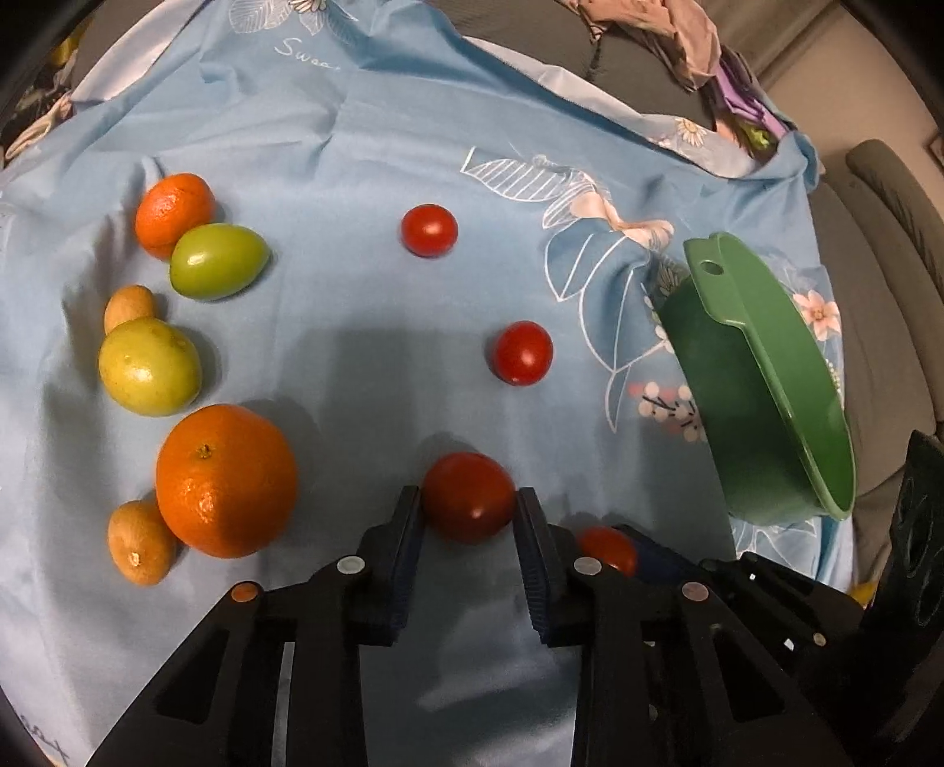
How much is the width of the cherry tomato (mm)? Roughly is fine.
29 millimeters or so.
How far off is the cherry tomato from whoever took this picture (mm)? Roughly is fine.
I'd say 107 millimeters.
